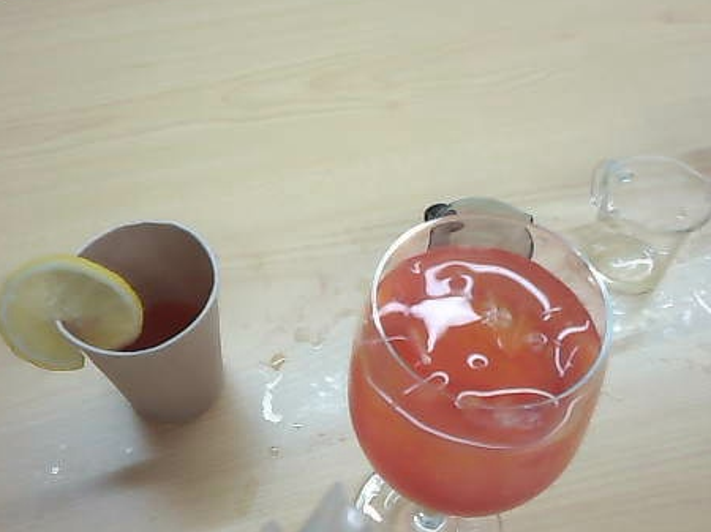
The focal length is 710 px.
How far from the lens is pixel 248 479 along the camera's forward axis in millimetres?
368

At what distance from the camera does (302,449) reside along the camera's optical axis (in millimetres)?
378

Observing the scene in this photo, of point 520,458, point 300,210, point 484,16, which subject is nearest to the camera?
point 520,458

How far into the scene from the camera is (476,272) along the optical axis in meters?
0.22

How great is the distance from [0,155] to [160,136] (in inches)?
4.36

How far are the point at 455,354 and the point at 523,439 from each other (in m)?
0.03

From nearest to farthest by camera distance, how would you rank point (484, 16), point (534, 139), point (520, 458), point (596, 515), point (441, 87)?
point (520, 458) < point (596, 515) < point (534, 139) < point (441, 87) < point (484, 16)

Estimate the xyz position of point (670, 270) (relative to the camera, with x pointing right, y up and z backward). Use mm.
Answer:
(196, -3, -450)

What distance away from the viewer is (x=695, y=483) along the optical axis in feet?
1.21

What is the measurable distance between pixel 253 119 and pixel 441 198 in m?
0.15

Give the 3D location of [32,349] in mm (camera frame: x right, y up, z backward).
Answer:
(-145, -38, -321)

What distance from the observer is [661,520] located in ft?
1.17

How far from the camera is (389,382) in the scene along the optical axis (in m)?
0.20

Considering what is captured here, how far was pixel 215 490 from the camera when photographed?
36.5 centimetres

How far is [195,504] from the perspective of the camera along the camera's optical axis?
0.36 meters

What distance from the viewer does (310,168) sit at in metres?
0.50

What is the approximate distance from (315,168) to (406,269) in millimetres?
296

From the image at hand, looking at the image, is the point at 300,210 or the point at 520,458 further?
the point at 300,210

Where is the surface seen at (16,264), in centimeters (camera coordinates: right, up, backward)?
(-21.3, 0.1, -45.1)

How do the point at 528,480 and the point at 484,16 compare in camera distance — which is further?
the point at 484,16

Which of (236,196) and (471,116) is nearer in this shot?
(236,196)

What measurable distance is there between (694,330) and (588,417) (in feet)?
0.82

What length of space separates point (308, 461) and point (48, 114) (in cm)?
33.6
